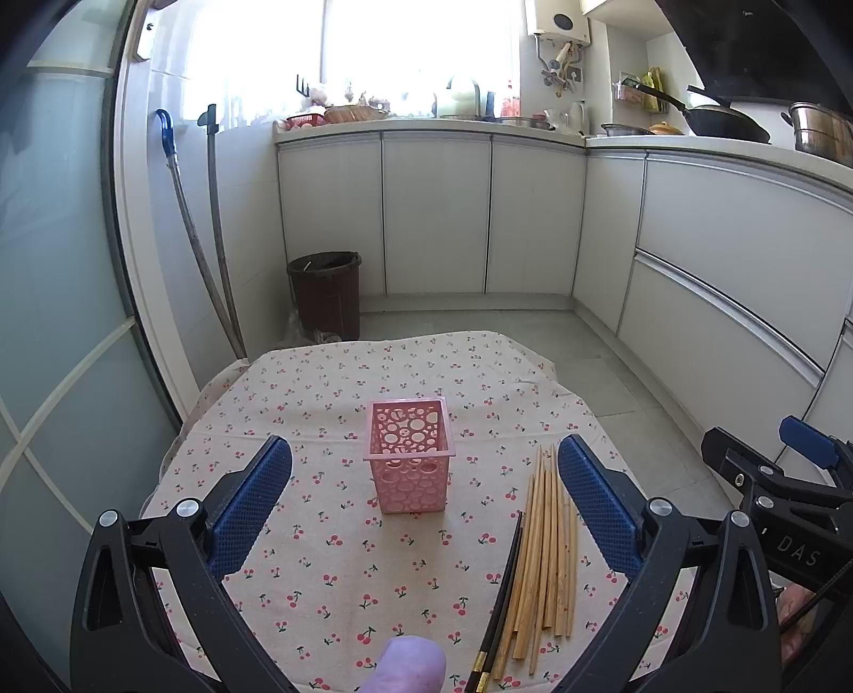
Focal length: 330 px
[request] Can you estimate how wide the brown waste bin actually is? Use meters.
[reply] 0.225 metres
[request] Please determine how far apart the cherry-print tablecloth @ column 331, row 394 and the brown waste bin @ column 327, row 293 are. Use meters.
[reply] 0.595 metres
[request] What distance is the cherry-print tablecloth from the camera at? Use meters.
[reply] 0.474 metres
